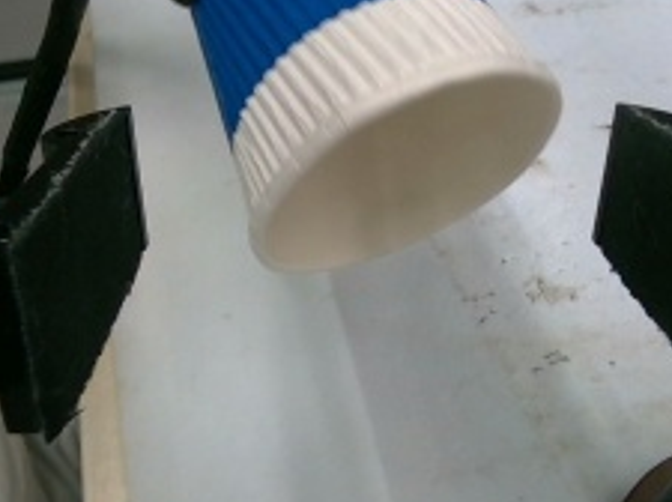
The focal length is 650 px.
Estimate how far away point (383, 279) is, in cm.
27.4
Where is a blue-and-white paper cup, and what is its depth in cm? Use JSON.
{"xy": [392, 100], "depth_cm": 11.3}
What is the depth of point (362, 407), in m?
0.235
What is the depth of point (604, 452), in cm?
22.1
